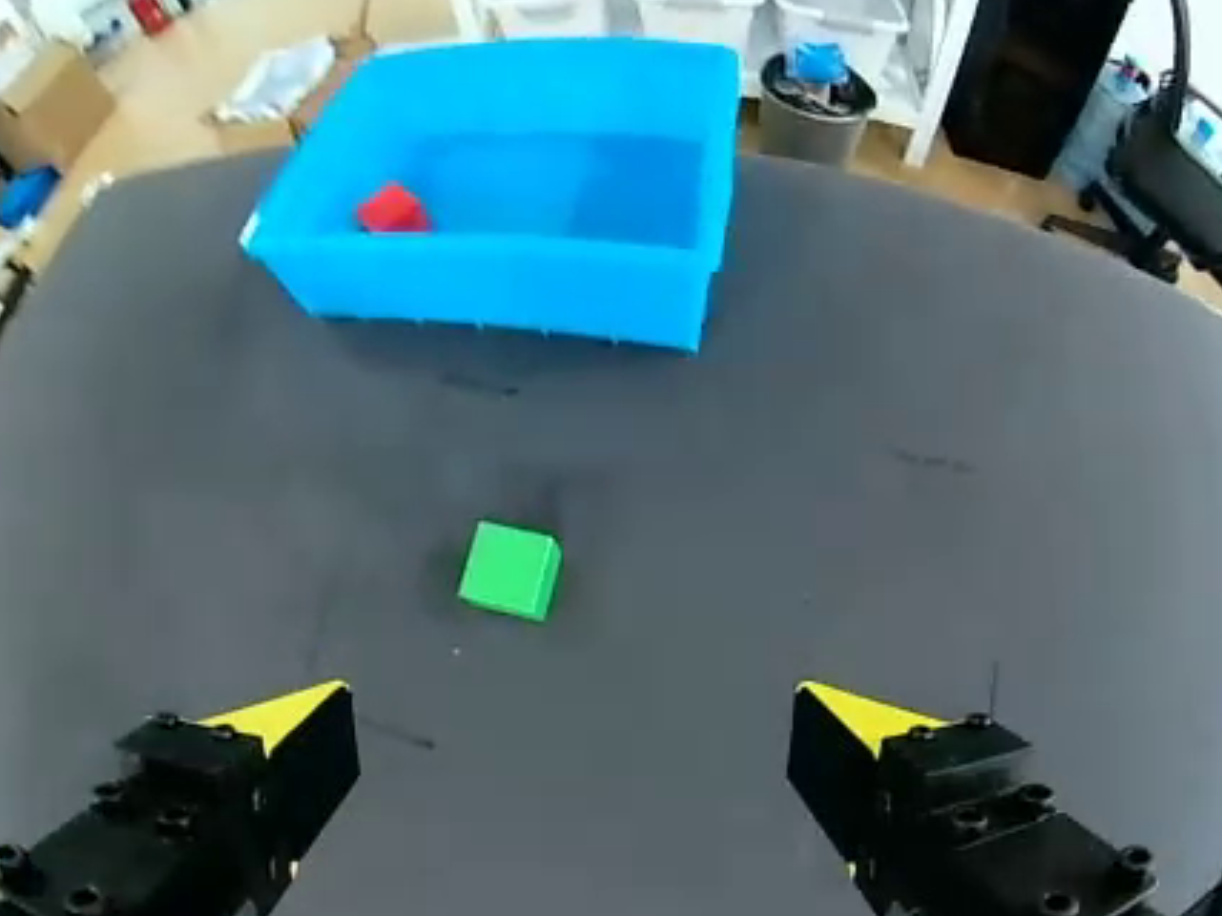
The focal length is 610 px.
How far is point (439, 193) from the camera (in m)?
0.325
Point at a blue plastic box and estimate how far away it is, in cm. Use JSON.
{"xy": [565, 164], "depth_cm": 32.1}
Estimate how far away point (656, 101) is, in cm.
29.7
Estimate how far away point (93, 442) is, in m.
0.297
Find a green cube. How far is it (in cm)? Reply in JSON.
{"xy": [507, 579], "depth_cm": 21.7}
